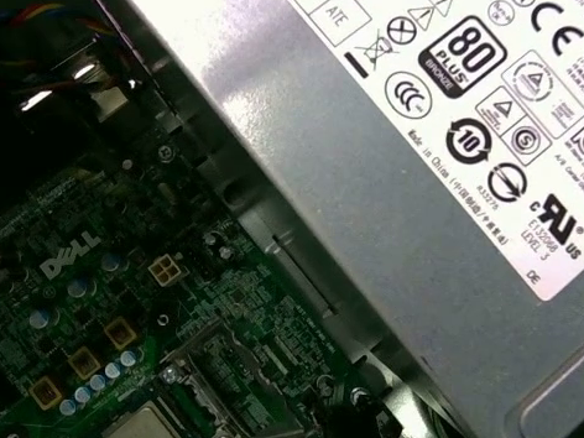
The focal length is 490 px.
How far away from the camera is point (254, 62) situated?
73 millimetres

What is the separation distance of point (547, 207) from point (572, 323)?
17 millimetres

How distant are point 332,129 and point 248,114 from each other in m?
0.012

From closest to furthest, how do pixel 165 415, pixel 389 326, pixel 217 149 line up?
pixel 389 326, pixel 165 415, pixel 217 149

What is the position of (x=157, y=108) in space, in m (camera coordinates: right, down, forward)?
(-0.059, -0.049, 0.221)

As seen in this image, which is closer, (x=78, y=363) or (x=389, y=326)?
(x=389, y=326)

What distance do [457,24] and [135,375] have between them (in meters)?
0.182

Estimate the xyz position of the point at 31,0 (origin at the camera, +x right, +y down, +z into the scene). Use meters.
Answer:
(-0.072, -0.060, 0.140)

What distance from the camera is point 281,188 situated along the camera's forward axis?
7.1 centimetres

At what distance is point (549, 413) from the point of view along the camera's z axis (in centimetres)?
6.6

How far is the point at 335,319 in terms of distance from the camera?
212 mm

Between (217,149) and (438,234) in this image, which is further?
(217,149)

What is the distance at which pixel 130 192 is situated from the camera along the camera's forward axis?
21.4 centimetres

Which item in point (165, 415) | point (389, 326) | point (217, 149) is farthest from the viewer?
point (217, 149)

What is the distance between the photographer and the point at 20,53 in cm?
16.1

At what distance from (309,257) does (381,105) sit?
0.484 feet

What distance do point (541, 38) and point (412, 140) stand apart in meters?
0.026

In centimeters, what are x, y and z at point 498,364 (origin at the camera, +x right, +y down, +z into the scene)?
(2.9, 2.0, 6.7)

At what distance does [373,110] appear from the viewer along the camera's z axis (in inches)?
2.82

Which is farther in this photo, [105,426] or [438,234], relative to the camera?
[105,426]

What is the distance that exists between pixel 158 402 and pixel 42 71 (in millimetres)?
131

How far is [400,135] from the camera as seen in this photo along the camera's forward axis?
2.80 inches

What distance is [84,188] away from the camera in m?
0.213
